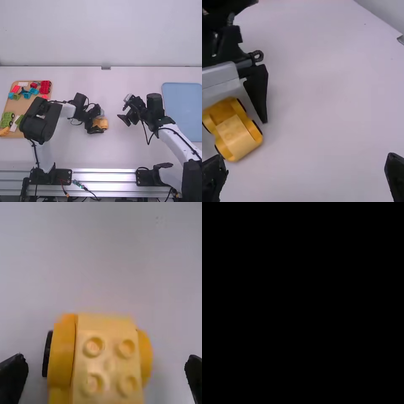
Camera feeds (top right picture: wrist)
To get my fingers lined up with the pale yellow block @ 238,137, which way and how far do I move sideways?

For the pale yellow block @ 238,137: 85 millimetres left.

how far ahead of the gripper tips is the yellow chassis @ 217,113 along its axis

136 millimetres in the pointing direction.

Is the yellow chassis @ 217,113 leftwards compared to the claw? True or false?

True.

